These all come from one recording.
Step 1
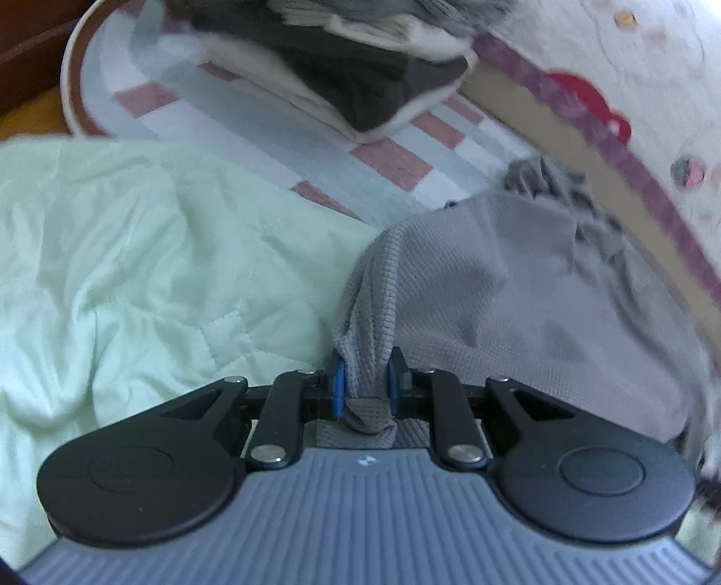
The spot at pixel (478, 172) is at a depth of 371 millimeters.
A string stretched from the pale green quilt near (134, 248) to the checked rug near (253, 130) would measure 174 millimeters.
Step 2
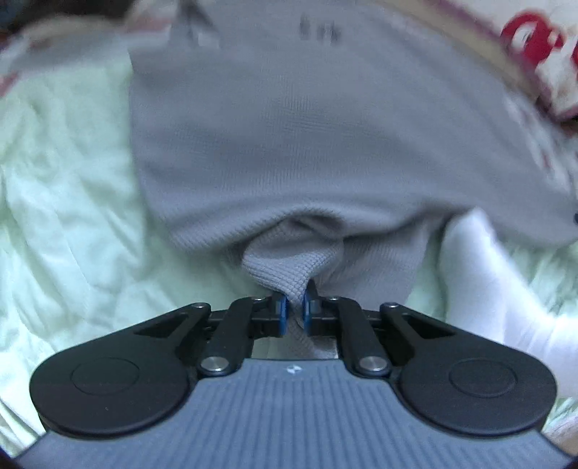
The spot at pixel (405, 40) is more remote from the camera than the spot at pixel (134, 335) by 322 millimeters.
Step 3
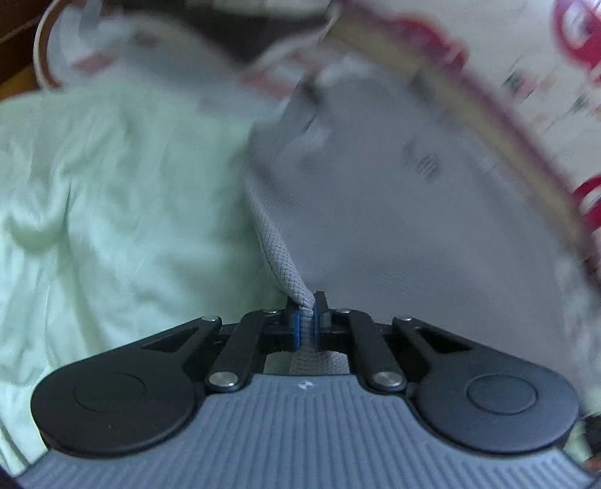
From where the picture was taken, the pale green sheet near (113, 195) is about 189 millimeters away.
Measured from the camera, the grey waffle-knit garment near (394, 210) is 315 millimeters away.
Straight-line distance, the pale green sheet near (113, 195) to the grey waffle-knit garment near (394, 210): 288 millimeters.
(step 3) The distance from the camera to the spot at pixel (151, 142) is 222 millimeters.
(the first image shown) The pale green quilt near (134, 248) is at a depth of 150 millimeters.
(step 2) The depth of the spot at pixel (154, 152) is 180 millimeters.
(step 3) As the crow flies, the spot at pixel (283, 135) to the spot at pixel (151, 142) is 153 millimeters.
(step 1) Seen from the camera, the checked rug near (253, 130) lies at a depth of 275 millimeters.
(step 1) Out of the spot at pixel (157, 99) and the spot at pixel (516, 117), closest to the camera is the spot at pixel (157, 99).
